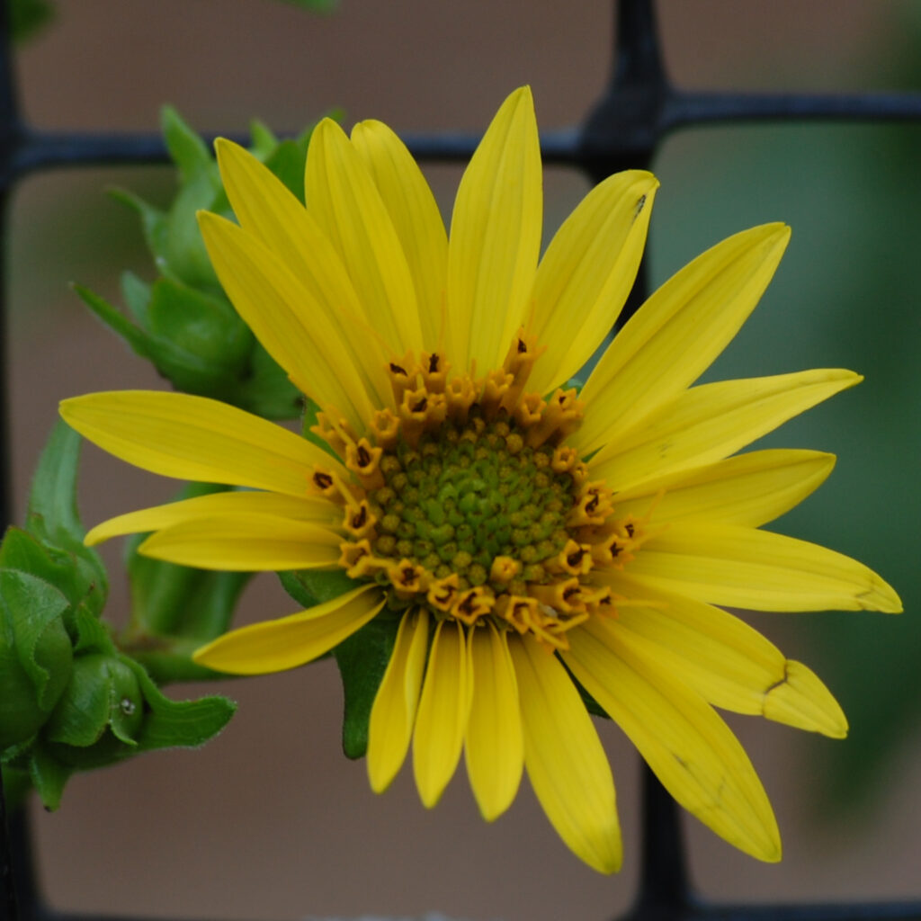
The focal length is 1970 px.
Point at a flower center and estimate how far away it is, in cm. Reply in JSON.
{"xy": [476, 501], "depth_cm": 15.4}
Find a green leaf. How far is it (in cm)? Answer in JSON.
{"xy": [63, 508], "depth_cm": 15.2}
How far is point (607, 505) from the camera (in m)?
0.148
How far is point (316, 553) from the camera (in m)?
0.142
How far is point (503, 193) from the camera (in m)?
0.145
